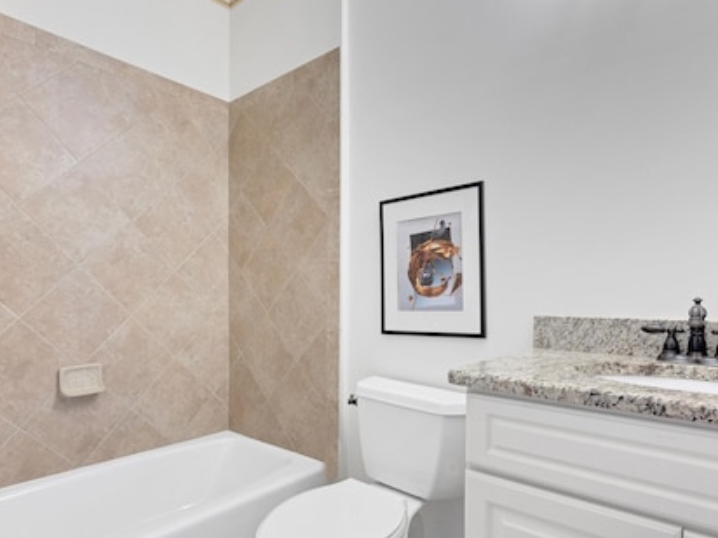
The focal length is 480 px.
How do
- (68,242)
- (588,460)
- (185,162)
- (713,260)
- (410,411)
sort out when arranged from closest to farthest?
(588,460) < (713,260) < (410,411) < (68,242) < (185,162)

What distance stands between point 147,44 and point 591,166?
1936 millimetres

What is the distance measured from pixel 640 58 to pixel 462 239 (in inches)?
27.1

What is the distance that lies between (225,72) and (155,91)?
0.43 metres

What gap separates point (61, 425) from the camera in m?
1.82

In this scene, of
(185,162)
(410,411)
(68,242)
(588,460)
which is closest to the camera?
(588,460)

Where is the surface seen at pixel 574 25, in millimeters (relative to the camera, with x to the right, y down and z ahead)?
(625, -709, 1468)

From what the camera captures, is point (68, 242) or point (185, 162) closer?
point (68, 242)

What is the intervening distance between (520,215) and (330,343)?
3.05 feet

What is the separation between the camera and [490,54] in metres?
1.64

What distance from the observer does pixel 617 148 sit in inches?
54.0

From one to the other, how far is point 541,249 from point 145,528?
1.49 metres

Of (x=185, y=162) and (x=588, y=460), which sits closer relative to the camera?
(x=588, y=460)

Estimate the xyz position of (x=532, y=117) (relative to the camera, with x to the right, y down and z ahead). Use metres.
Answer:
(0.53, -0.47, 1.53)

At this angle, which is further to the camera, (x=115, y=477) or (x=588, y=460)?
(x=115, y=477)

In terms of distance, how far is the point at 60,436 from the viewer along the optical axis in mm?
1817

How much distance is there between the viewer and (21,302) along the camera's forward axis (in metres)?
1.74

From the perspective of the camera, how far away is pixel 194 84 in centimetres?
235

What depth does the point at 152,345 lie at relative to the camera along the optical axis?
212 centimetres

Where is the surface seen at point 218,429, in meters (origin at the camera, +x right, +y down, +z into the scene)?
(-0.72, 0.83, 2.37)

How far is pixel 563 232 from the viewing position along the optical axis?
145 centimetres

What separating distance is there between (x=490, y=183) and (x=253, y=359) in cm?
139

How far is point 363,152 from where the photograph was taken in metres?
1.98
